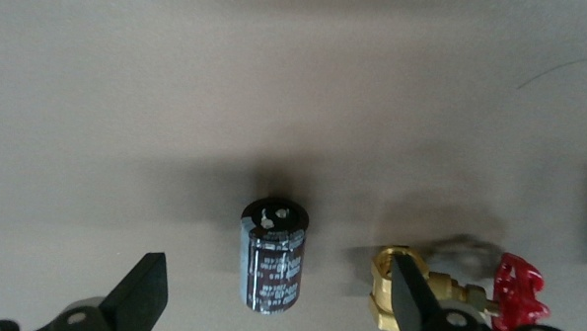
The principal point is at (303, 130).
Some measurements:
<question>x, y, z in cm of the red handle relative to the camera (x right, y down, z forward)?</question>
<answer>(9.1, 6.8, 16.0)</answer>
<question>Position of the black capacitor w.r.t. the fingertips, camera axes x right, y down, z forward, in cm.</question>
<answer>(-0.2, -0.9, -0.1)</answer>
